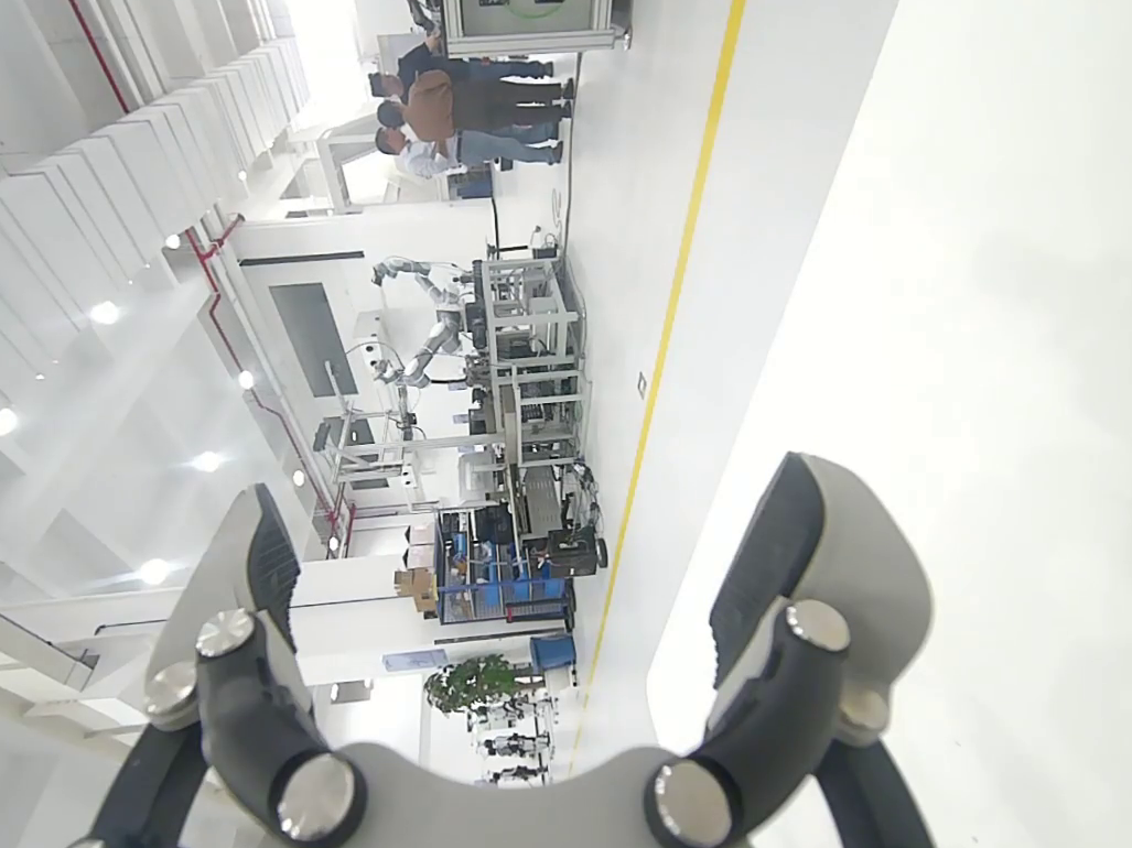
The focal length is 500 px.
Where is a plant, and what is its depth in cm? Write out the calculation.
Location: (484, 677)
Edge pixels: (428, 698), (513, 667)
Apparent size = √((513 - 428)² + (698 - 667)²) = 90 px
Real size ≈ 106.3 cm
Distance from the camera = focal length × real size / apparent size = 500 × 106.3 / 90 = 590.6 cm
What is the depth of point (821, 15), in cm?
122.4
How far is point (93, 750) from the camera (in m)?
4.29
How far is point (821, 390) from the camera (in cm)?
31.2
